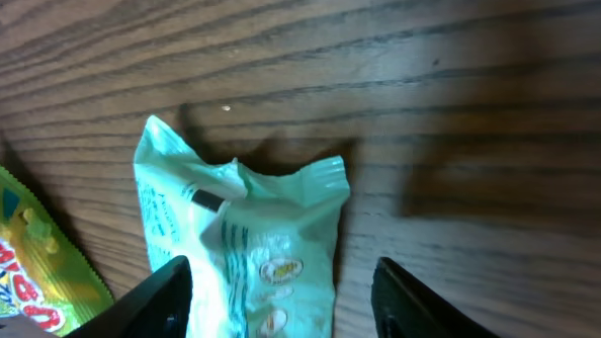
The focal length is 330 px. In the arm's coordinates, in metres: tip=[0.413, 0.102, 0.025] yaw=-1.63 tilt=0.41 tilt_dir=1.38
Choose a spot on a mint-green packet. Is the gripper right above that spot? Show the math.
Mint-green packet: at (248, 222)
Spot straight below the gripper: (293, 252)
Offset right in the image ~ -0.012 m
Offset up in the image ~ 0.012 m
Image right, in the arm's axes = (cos(yaw), sin(yaw)) = (cos(-1.63), sin(-1.63)) = (-0.059, -0.998)
Image up, in the arm's axes = (-sin(yaw), cos(yaw)) = (0.998, -0.059)
Move = offset right * image right + offset up * image up = -0.012 * (-0.059, -0.998) + 0.012 * (0.998, -0.059) = (0.013, 0.011) m
Goal = tip + move = (0.413, 0.102) + (0.013, 0.011) = (0.426, 0.113) m
Length of the move = sqrt(0.013**2 + 0.011**2) = 0.017 m
Lined up (within 0.02 m)? 0.017 < 0.02, so yes
